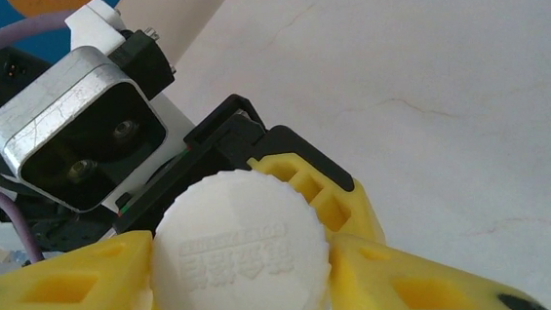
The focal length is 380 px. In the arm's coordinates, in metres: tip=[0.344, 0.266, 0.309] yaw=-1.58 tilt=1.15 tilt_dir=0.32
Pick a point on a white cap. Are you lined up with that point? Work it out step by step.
White cap: at (242, 267)
Where the gripper would land if lowered vertically: (242, 251)
Gap right in the image: about 0.003 m
Gap up in the image: about -0.005 m
Image right, in the arm's axes = (cos(yaw), sin(yaw)) = (cos(-1.58), sin(-1.58)) = (-0.009, -1.000)
Image up, in the arm's axes = (-sin(yaw), cos(yaw)) = (1.000, -0.009)
Move = gap right * image right + gap up * image up = 0.003 * (-0.009, -1.000) + (-0.005) * (1.000, -0.009) = (-0.005, -0.003) m
Goal = tip + move = (0.344, 0.266) + (-0.005, -0.003) = (0.339, 0.263) m
Length of the move = sqrt((-0.005)^2 + (-0.003)^2) = 0.006 m
Lined up (within 0.02 m)? 0.006 < 0.02, so yes
